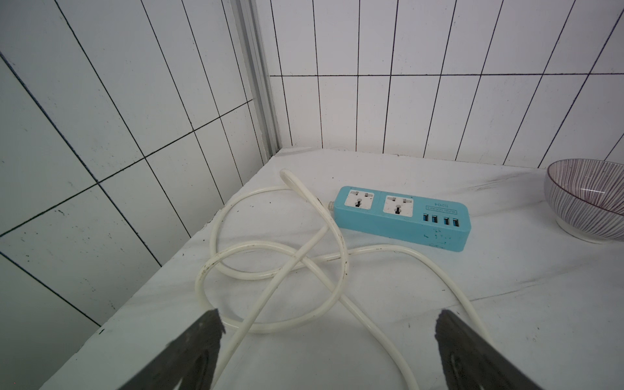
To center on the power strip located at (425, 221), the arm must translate right.
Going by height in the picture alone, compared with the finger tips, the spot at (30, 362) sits lower.
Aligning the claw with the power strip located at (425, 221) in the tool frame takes 11.4 centimetres right and 4.6 centimetres down.
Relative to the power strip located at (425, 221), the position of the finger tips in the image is lower.
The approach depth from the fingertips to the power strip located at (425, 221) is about 14.3 centimetres.
